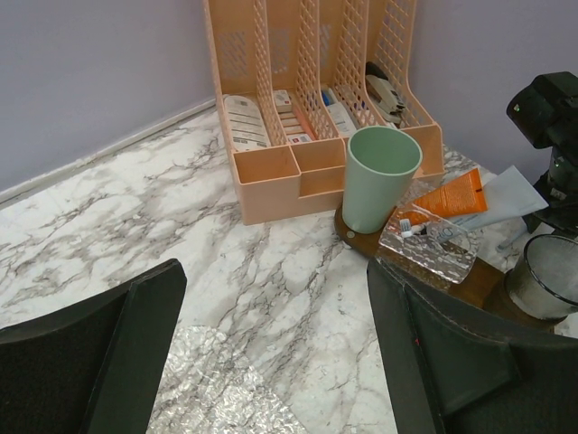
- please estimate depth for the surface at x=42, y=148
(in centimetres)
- 55.5 centimetres
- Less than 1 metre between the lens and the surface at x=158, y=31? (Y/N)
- Y
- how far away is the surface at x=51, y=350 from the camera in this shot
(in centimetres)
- 6.7 centimetres
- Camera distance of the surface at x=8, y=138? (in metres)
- 0.513 metres
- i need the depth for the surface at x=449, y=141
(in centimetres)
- 70.7 centimetres
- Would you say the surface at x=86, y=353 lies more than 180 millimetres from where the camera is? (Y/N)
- N
